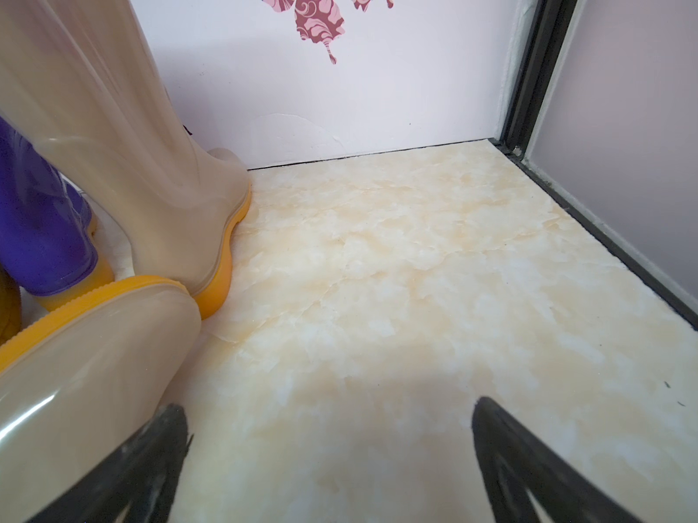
how far is the purple rain boot in front of gripper along the direction its pointing
Answer in mm. A rough figure will do. -> approx. 142 millimeters
lateral offset of the purple rain boot from the gripper fingers (mm)? A rough figure will do. -> 223 millimeters left
How much higher or lower than the tool line is the purple rain boot, as seen by the wrist camera (mm)? A rough figure will do. -> 11 millimeters up
